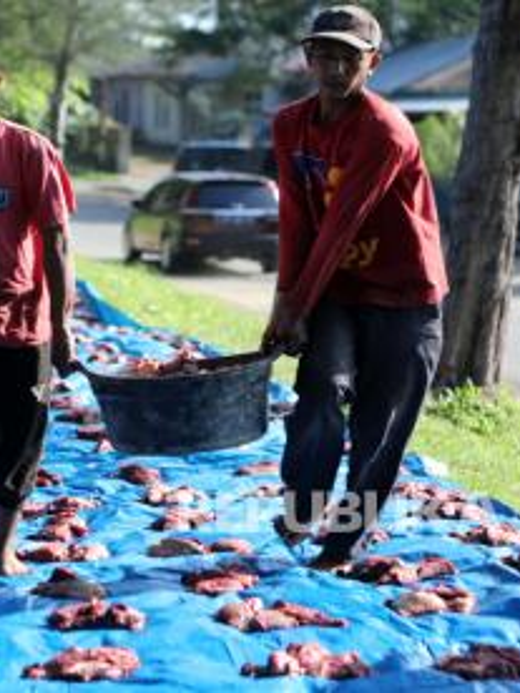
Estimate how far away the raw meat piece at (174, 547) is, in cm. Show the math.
Edges: (147, 551), (207, 547)
True size ≈ 23.5 cm
Size in pixels = sqrt((207 - 147)^2 + (551 - 547)^2) = 60 px
Focal length ≈ 1410 px
Distance from the camera = focal length * true size / size in pixels = 1410 * 23.5 / 60 = 552.2 cm
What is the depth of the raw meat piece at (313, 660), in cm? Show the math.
Edges: (241, 666), (370, 669)
True size ≈ 38.0 cm
Size in pixels = sqrt((370 - 241)^2 + (669 - 666)^2) = 129 px
Distance from the camera = focal length * true size / size in pixels = 1410 * 38.0 / 129 = 415.3 cm
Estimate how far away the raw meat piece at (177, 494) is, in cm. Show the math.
Edges: (142, 494), (206, 497)
True size ≈ 29.0 cm
Size in pixels = sqrt((206 - 142)^2 + (497 - 494)^2) = 64 px
Distance from the camera = focal length * true size / size in pixels = 1410 * 29.0 / 64 = 638.9 cm
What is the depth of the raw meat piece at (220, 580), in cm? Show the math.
Edges: (184, 586), (257, 574)
True size ≈ 26.3 cm
Size in pixels = sqrt((257 - 184)^2 + (586 - 574)^2) = 74 px
Distance from the camera = focal length * true size / size in pixels = 1410 * 26.3 / 74 = 501.1 cm
